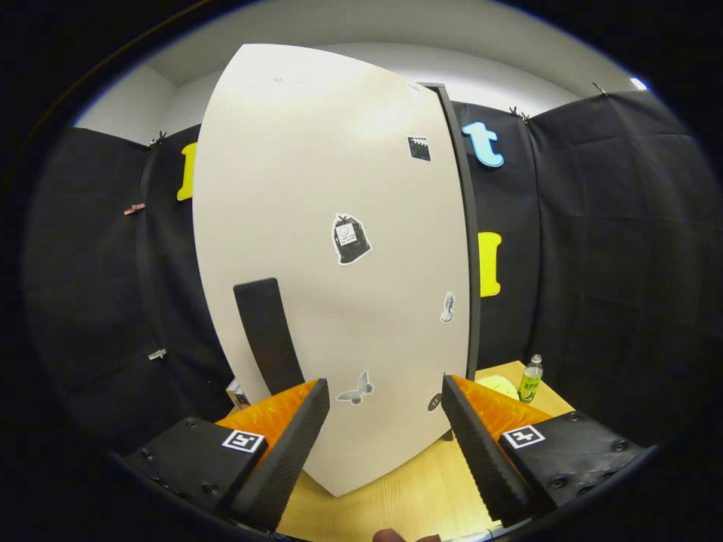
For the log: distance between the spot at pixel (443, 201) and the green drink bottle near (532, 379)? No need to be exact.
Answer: Roughly 575 mm
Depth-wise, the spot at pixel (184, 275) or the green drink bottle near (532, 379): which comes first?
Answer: The green drink bottle near (532, 379)
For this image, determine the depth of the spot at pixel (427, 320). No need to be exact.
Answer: Roughly 302 mm
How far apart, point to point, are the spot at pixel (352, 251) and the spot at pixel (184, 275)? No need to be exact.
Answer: Roughly 831 mm
